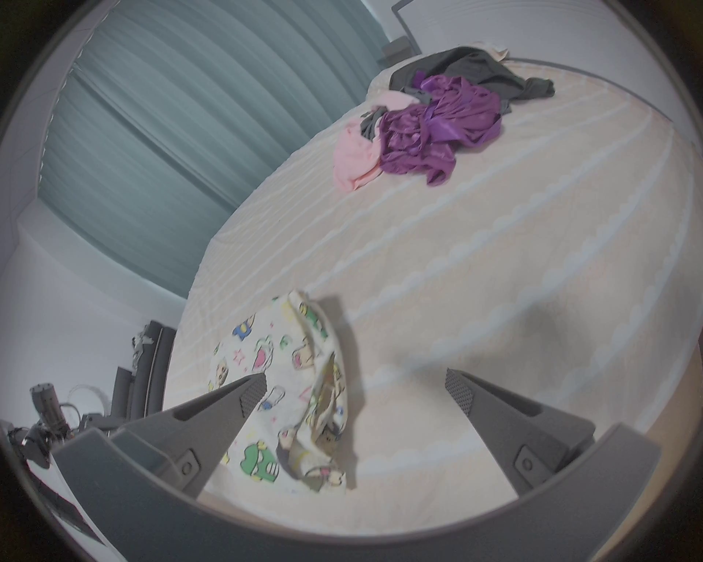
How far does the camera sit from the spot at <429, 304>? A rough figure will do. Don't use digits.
one hundred seventy-three millimetres

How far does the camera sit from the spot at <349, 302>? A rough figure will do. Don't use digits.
two hundred twenty-eight millimetres

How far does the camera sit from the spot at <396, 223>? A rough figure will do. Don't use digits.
two hundred forty-four millimetres

